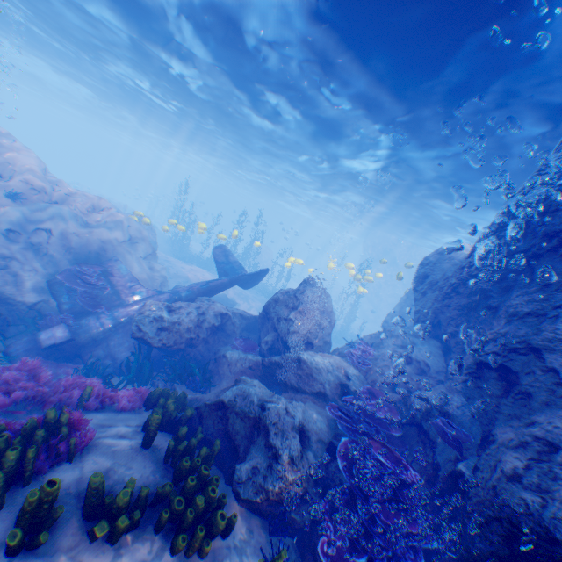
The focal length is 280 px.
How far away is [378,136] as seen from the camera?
1438cm

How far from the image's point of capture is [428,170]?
15766 millimetres

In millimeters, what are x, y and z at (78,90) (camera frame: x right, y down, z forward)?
(-23005, -21708, 31938)

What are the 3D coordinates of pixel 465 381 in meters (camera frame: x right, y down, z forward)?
(4.28, 2.33, 6.50)

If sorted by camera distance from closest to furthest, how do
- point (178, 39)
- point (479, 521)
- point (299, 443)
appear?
point (479, 521) → point (299, 443) → point (178, 39)

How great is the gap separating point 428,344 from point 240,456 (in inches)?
289

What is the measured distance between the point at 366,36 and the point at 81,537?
12987mm

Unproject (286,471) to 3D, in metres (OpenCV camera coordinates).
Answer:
(0.10, 3.37, 4.98)

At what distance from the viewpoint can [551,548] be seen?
3053 mm

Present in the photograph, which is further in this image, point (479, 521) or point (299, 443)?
point (299, 443)

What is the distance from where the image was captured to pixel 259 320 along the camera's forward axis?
11.9 metres

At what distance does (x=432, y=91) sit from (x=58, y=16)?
20.8 meters

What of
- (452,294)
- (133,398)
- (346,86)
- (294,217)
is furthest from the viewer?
(294,217)

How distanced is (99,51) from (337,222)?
3830cm

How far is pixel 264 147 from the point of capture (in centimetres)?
2428

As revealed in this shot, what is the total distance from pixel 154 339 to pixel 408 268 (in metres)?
16.1

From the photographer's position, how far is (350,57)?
32.2ft

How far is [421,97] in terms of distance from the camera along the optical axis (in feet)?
33.9

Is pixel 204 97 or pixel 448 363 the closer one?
pixel 448 363

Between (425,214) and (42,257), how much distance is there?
84.2 ft

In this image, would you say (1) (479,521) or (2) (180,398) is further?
(2) (180,398)

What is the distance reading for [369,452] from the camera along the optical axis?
16.4ft

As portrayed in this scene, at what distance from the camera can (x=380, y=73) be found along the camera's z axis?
9969 millimetres
